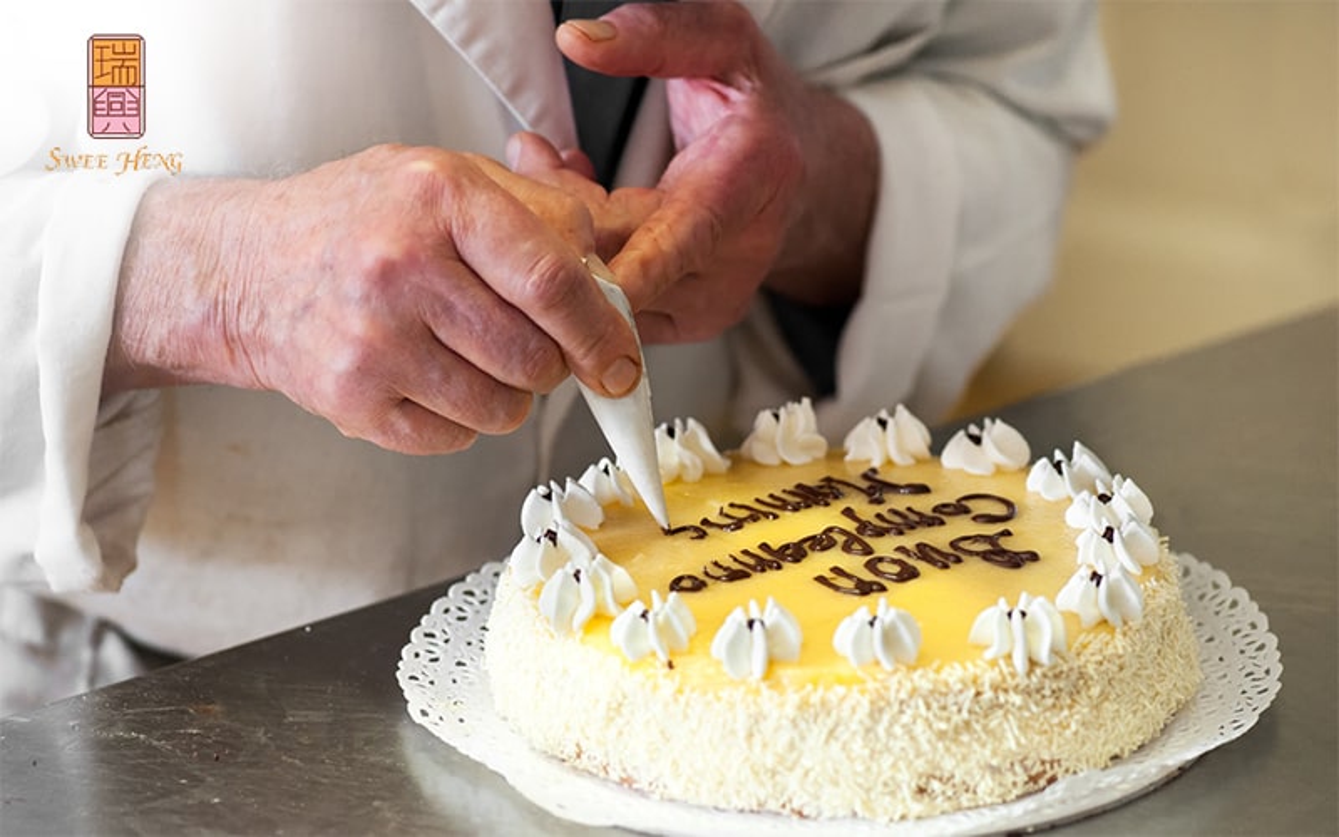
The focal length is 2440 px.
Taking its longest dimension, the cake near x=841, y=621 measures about 10 inches.
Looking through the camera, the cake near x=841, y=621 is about 33 inches away.
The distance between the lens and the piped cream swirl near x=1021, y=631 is 33 inches.
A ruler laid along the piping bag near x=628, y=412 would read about 4 inches.
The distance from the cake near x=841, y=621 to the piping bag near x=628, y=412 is 5 inches.
